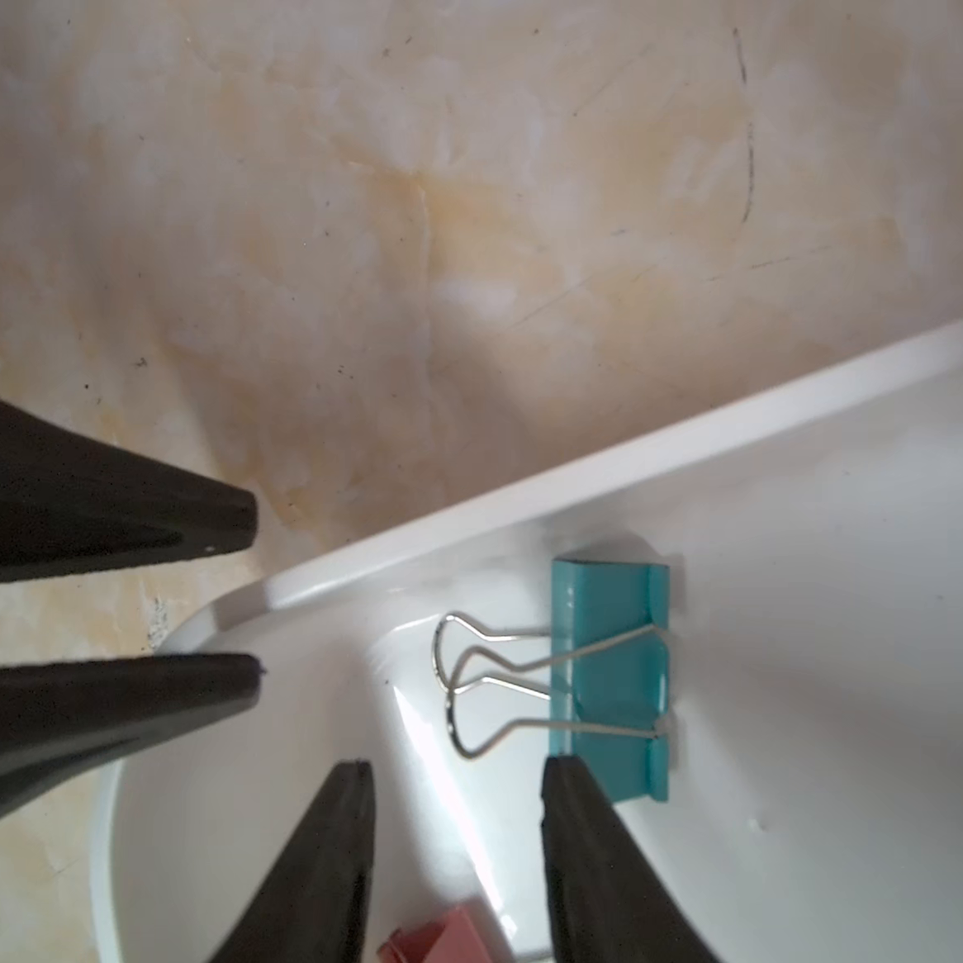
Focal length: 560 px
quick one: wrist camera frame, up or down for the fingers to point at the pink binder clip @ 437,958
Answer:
down
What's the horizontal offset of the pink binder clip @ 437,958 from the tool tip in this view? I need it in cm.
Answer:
left by 0.4
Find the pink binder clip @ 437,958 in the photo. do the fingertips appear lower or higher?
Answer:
Higher.
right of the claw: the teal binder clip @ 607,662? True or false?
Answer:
True.
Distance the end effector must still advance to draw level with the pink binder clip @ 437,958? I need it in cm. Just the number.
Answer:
1.0
